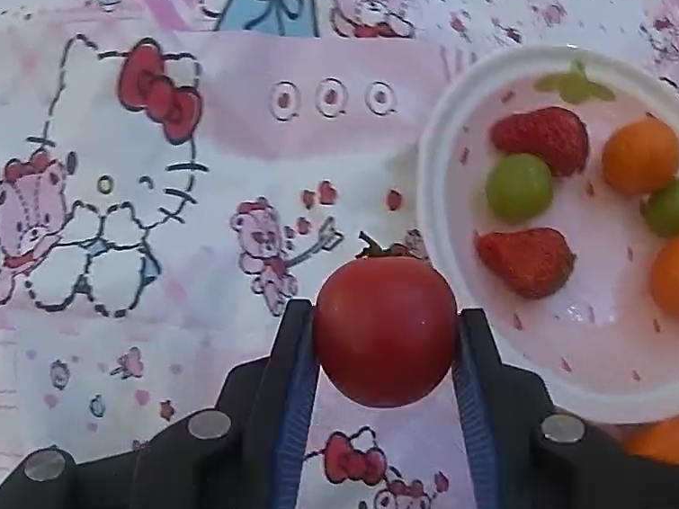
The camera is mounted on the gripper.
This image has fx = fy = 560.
> Which way does the plate at (611, 358) travel if it's shoved outward, away from the photo's middle, right or left?
Right.
> Suppose a fan blew on the plate at (611, 358) from the side that faces the centre of the picture. Which way would it get pushed, left or right?
Right.
> Sorting items by how far they are from the camera, closest first, does the tomato at (387, 317) come after the small red fruit at (551, 135)?
No.
> If the photo were rotated 90 degrees clockwise, which would be further right: the tomato at (387, 317) or the small red fruit at (551, 135)?
The small red fruit.
